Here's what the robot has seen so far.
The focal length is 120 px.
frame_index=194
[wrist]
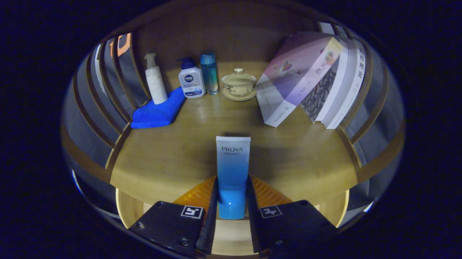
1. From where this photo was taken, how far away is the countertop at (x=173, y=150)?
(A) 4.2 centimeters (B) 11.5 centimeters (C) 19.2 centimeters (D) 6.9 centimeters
C
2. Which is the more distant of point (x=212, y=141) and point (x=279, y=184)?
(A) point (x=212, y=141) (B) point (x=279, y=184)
A
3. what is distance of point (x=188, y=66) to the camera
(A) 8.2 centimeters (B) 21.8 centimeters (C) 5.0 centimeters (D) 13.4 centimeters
B
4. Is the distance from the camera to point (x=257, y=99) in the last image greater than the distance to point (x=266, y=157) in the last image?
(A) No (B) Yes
B
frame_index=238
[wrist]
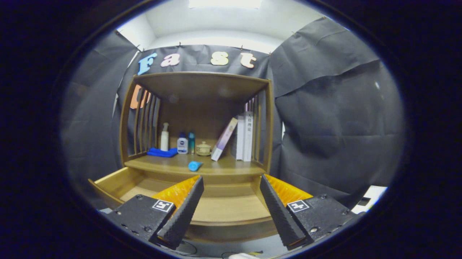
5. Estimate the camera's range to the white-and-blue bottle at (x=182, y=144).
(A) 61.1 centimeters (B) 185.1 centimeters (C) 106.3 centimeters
A
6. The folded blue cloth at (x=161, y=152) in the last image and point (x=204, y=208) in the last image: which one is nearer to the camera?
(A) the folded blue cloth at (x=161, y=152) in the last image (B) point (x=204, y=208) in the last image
B
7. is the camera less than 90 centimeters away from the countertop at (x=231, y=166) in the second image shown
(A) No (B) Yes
B
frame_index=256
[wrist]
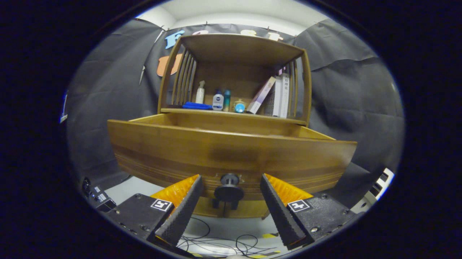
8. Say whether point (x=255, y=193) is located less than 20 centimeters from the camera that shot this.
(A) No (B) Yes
B
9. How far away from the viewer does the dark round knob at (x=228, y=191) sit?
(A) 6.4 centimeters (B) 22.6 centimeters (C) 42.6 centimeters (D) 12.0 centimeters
D
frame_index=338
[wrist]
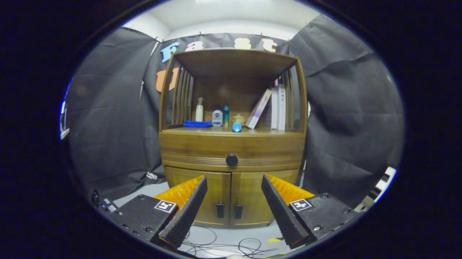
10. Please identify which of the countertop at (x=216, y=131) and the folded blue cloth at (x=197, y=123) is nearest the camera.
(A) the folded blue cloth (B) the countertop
B
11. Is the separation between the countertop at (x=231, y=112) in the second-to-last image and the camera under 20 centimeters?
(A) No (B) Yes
A
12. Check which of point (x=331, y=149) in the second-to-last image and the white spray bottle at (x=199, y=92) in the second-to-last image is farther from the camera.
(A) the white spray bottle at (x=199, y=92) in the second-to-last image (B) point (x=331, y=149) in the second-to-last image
A
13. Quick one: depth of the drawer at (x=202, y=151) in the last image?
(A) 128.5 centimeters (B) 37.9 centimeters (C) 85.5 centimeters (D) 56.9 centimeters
B
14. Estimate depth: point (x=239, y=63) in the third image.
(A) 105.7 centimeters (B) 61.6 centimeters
B
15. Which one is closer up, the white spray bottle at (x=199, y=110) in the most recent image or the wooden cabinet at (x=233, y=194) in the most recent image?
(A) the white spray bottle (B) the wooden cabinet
B
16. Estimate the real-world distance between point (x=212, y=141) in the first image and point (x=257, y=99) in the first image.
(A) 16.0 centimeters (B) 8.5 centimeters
A
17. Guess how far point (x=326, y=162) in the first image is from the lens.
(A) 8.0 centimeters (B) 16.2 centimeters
B
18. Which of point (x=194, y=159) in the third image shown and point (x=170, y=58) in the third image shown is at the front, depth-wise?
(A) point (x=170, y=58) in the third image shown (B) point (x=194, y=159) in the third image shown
B
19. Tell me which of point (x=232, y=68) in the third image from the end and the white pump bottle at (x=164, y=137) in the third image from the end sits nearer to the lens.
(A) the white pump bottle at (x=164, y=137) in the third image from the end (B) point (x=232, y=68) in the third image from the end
A
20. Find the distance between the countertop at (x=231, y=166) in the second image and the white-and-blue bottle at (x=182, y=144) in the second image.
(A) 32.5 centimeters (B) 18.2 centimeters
A
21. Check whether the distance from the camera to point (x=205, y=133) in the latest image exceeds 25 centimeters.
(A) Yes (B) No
A
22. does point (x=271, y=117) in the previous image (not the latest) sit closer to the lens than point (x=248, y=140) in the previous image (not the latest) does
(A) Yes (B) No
B
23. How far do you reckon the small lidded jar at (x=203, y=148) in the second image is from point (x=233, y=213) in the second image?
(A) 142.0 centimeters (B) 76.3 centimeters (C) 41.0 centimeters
C
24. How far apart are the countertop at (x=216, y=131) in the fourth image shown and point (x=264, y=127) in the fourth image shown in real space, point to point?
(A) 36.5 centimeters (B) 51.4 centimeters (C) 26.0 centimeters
A
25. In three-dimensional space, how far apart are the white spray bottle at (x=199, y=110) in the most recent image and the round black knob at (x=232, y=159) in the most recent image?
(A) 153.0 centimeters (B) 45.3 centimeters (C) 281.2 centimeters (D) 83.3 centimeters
B
